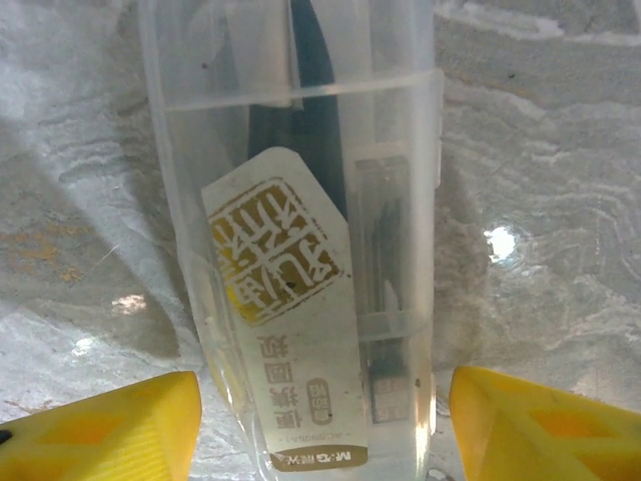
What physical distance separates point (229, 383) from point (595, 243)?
87 millimetres

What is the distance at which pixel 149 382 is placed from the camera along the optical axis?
84 mm

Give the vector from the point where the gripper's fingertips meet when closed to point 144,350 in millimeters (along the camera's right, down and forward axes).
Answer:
(-45, -8, 3)

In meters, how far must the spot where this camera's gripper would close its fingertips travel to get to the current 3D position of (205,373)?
0.032

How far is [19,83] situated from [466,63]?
0.080 metres

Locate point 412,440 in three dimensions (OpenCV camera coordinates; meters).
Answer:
(0.022, 0.048, 0.093)

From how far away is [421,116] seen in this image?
6.7 centimetres

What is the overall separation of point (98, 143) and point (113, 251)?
2.3 cm

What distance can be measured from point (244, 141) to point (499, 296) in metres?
0.068

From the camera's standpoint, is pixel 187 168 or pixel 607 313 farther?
pixel 607 313

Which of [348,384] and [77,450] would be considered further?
[348,384]

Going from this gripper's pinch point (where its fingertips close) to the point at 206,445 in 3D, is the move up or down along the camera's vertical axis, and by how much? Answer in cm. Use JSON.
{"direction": "down", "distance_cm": 2.3}

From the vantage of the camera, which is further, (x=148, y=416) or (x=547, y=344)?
(x=547, y=344)

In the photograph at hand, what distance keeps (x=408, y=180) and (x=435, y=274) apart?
0.029 metres

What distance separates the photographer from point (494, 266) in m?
0.089

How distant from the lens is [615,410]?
0.069 meters

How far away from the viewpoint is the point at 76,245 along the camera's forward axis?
0.083m

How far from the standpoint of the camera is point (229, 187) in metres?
0.065

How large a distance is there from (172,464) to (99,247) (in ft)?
0.158

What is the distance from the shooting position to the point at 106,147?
7.5 cm

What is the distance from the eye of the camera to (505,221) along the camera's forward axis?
8.4 centimetres

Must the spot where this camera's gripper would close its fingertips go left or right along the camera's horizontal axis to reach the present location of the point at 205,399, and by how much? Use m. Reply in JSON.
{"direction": "left", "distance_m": 0.032}

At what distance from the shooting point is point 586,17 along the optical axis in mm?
68

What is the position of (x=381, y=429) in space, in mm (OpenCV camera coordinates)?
(14, 43, 89)

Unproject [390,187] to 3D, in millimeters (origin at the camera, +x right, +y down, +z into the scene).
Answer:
(12, -9, 68)
